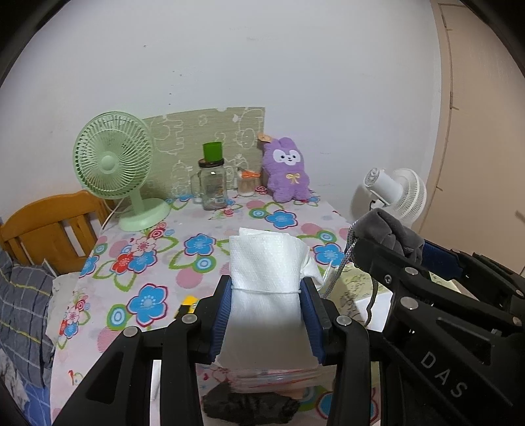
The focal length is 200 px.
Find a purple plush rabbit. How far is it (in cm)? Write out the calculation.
Location: (289, 170)
Edges: (268, 174), (304, 165)
Apparent size = sqrt((304 - 268)**2 + (174 - 165)**2) = 37 px
Actual size ~ 11.6 cm
Depth = focal length * actual size / apparent size = 200 * 11.6 / 37 = 62.7 cm
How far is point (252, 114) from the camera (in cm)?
57.0
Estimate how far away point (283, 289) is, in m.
0.101
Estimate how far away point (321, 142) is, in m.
0.685
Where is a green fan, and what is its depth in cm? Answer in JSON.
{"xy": [115, 164], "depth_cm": 33.0}
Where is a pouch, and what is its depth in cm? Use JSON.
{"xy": [390, 233], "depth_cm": 10.4}
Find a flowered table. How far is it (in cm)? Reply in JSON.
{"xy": [144, 262], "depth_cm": 37.5}
